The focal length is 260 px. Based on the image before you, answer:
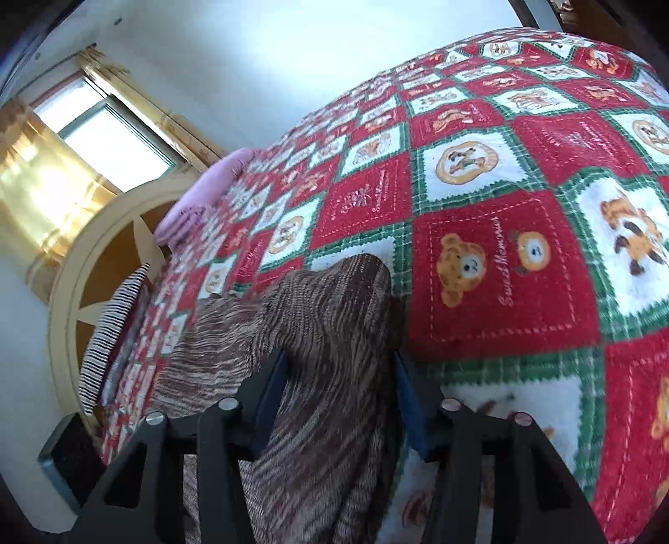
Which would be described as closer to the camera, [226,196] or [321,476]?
[321,476]

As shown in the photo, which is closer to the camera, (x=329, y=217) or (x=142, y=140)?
(x=329, y=217)

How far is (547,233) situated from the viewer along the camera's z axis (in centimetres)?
9.4

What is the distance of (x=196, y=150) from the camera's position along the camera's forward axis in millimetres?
1369

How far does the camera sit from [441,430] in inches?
2.58

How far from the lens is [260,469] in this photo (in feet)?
0.313

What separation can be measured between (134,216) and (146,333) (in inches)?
35.21

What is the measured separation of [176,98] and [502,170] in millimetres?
2295

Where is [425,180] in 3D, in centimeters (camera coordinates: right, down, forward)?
(6.6, -7.9, 17.0)

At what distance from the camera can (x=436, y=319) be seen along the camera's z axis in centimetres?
11.6

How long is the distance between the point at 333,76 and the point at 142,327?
1835 mm

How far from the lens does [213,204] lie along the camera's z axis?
93.9 cm

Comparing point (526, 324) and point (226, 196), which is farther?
point (226, 196)

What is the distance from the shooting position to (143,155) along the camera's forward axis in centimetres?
125.4

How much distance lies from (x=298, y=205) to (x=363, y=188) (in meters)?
0.108

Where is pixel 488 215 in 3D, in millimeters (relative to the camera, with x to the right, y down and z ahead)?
(86, -41, 123)

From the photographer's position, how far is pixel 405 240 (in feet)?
0.502

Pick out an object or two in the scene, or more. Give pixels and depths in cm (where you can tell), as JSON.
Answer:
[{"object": "pink folded cloth", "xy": [201, 201], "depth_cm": 91.6}, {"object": "round cream headboard", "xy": [71, 272]}, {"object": "striped pillow", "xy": [113, 327]}]
